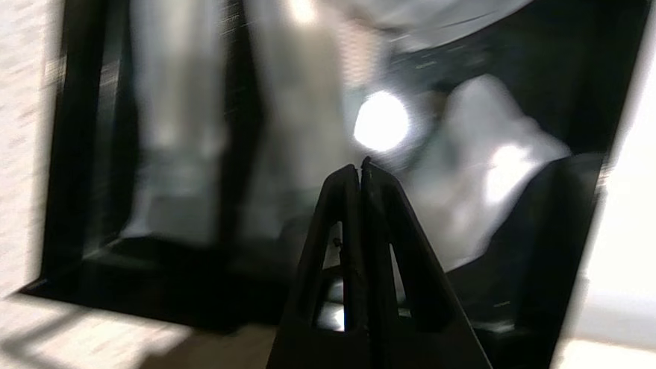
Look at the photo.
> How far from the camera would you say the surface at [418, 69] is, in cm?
about 19.5 centimeters
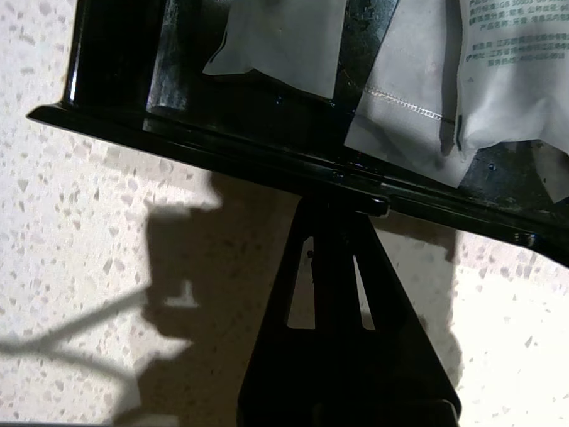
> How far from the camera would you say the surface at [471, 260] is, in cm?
about 14.9 centimeters
